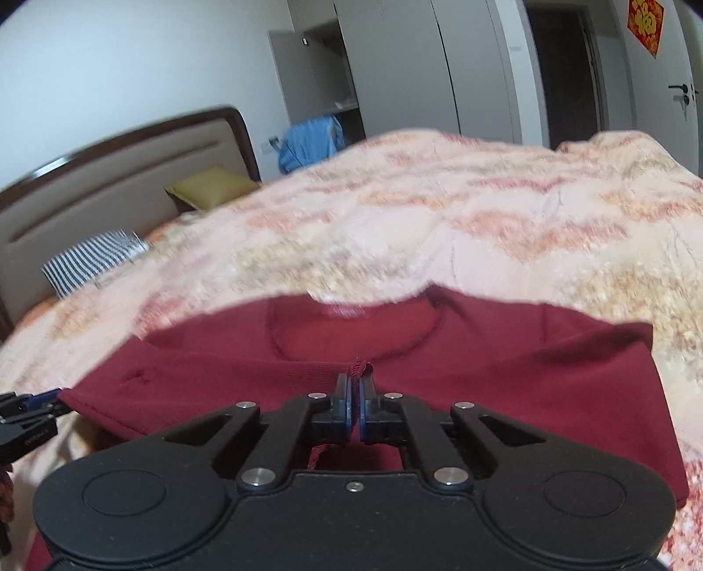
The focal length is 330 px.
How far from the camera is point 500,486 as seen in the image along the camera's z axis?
0.165 ft

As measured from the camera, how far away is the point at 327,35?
2347 mm

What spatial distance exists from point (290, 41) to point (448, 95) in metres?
1.501

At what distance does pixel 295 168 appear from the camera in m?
2.342

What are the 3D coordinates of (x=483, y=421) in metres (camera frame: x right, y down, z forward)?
(0.035, 0.033, 0.081)

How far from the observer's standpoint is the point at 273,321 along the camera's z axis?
327 mm

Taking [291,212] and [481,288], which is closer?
[481,288]

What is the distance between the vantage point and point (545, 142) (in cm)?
195.4

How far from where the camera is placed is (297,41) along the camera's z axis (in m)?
2.257

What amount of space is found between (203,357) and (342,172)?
1.012 metres

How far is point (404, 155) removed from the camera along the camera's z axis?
1.147 metres

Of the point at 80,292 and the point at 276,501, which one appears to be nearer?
the point at 276,501

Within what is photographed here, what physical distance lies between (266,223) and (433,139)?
2.918ft

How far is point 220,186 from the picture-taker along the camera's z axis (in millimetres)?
1476

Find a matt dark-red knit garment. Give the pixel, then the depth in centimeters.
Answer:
(483, 374), 20.7 centimeters

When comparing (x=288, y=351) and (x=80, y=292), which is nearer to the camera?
(x=288, y=351)

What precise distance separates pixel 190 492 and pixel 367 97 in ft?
9.553

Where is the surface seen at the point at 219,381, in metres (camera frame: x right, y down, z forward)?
(-0.106, 0.061, 0.233)
